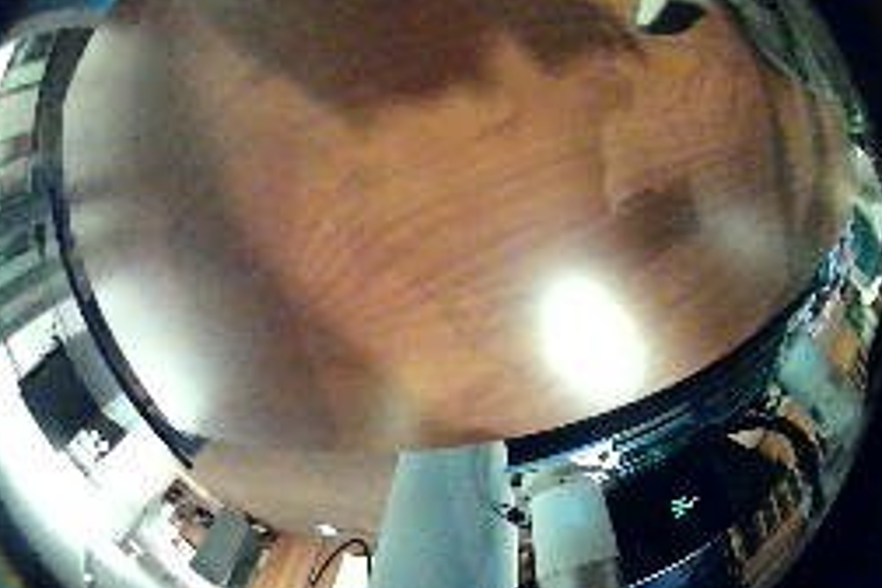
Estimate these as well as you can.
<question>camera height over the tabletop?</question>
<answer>11.6 centimeters.</answer>
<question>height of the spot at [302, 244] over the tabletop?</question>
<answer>0.0 centimeters.</answer>
